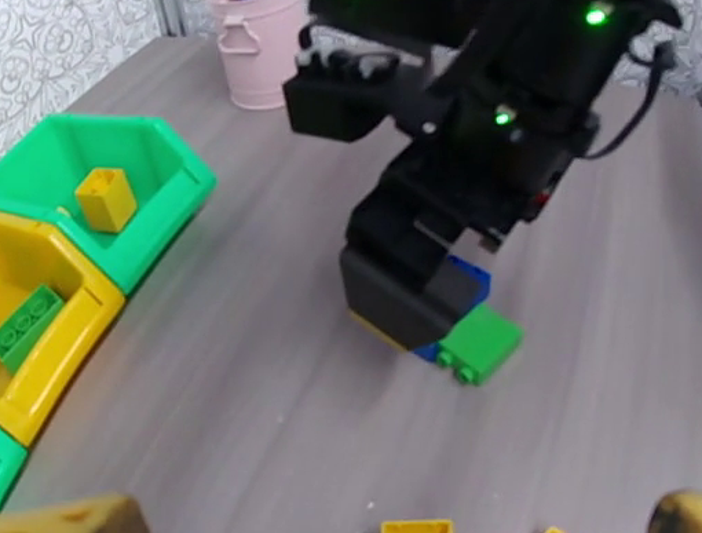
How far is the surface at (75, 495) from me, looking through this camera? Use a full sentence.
The surface at (75, 495) sits 28.7 centimetres from the camera.
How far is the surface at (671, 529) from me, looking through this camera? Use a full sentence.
The surface at (671, 529) sits 8.1 centimetres from the camera.
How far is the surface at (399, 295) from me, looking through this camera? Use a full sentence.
The surface at (399, 295) sits 24.8 centimetres from the camera.
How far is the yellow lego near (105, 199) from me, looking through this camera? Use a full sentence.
The yellow lego near (105, 199) sits 40.7 centimetres from the camera.
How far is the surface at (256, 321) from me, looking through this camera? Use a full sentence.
The surface at (256, 321) sits 36.3 centimetres from the camera.
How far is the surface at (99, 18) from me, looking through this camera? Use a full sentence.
The surface at (99, 18) sits 66.0 centimetres from the camera.
